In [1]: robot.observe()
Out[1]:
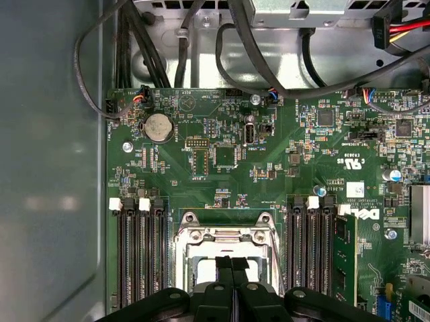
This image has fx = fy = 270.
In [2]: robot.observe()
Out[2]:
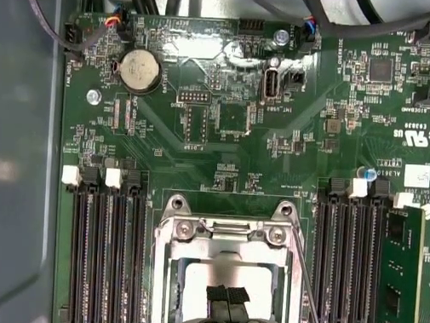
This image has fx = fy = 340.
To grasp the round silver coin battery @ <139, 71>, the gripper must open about 0.8 inches.
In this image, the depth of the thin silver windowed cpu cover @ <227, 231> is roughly 6.6 inches.
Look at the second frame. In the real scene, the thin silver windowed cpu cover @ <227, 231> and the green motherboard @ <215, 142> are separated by 1.8 inches, point to point.
